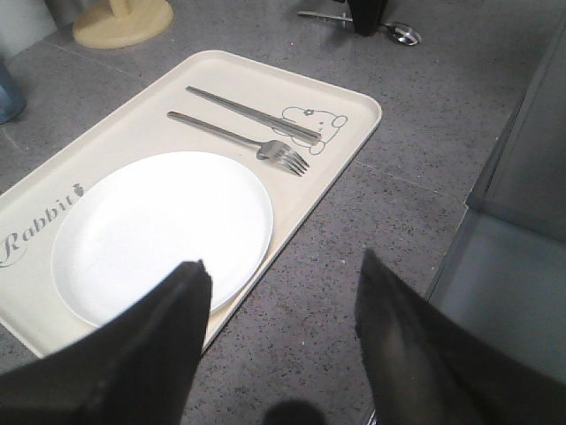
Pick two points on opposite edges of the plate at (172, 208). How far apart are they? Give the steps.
Actual size ≈ 18.1 cm
Opposite edges: (53, 250), (272, 220)
Size in the image = √((272 - 53)² + (250 - 220)²) = 221 px
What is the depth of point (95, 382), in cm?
6.5
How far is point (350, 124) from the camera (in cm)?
46.1
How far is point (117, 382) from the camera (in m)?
0.068
